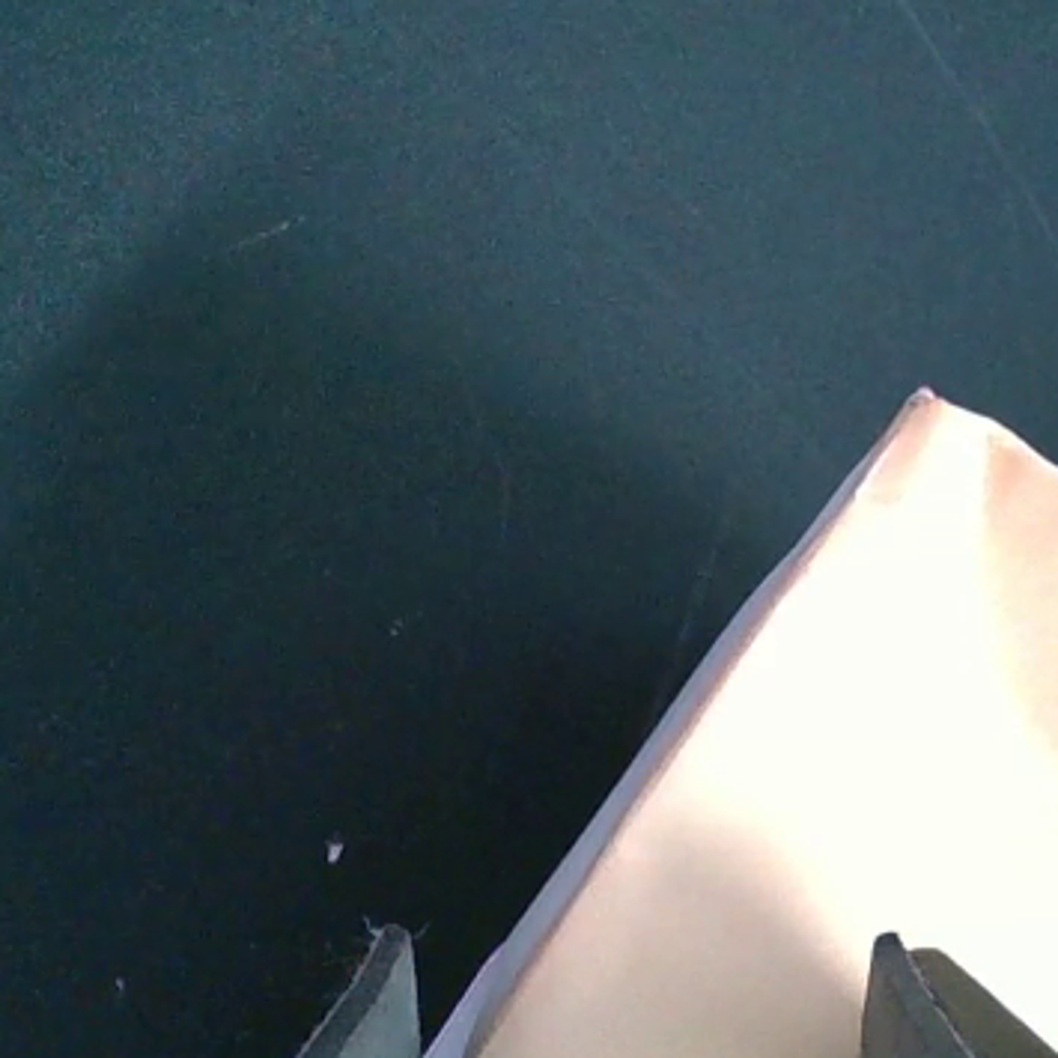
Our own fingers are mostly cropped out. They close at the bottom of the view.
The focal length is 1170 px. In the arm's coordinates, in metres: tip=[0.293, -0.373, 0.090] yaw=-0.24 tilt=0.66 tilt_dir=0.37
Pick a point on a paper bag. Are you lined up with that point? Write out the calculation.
Paper bag: pixel (1020, 749)
Spot straight below the gripper: (627, 996)
Offset right in the image ≈ 0.036 m
Offset up in the image ≈ 0.019 m
Image right, in the arm's axes = (cos(yaw), sin(yaw)) = (cos(-0.24), sin(-0.24)) = (0.971, -0.238)
Image up, in the arm's axes = (-sin(yaw), cos(yaw)) = (0.238, 0.971)
Move = offset right · image right + offset up · image up = 0.036 · (0.971, -0.238) + 0.019 · (0.238, 0.971) = (0.039, 0.010) m
Target = tip + move = (0.293, -0.373) + (0.039, 0.010) = (0.332, -0.363) m
Distance to move = √(0.039² + 0.010²) = 0.040 m
Lined up (within 0.02 m)? 0.040 ≥ 0.02, so no
